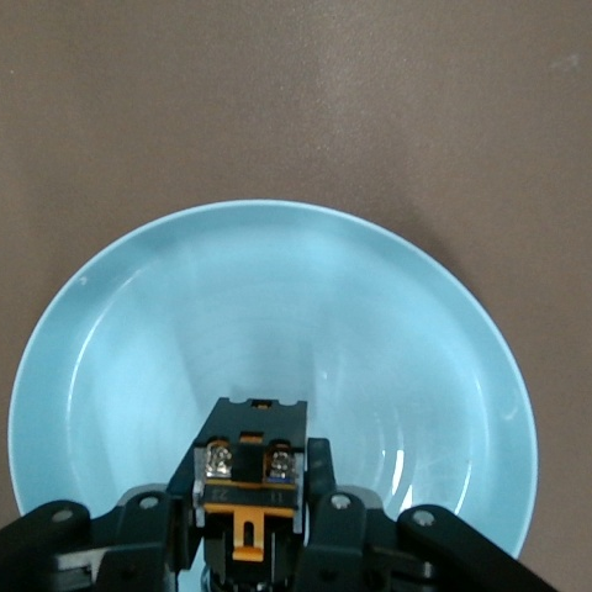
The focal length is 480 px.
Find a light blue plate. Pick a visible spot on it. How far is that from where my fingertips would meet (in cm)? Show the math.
Where the fingertips would meet: pixel (258, 482), depth ≈ 16.4 cm
Light blue plate: pixel (286, 301), depth ≈ 17.4 cm
Forward = object depth - fingertip depth = 17.4 - 16.4 = 1.0 cm
Right of the fingertips ≈ 1.0 cm
Down from the fingertips ≈ -6.2 cm
Total distance = √(forward² + right² + down²) = √(1.0² + 1.0² + (-6.2)²) = 6.4 cm
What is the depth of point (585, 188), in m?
0.166
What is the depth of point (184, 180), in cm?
17.6
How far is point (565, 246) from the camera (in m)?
0.169
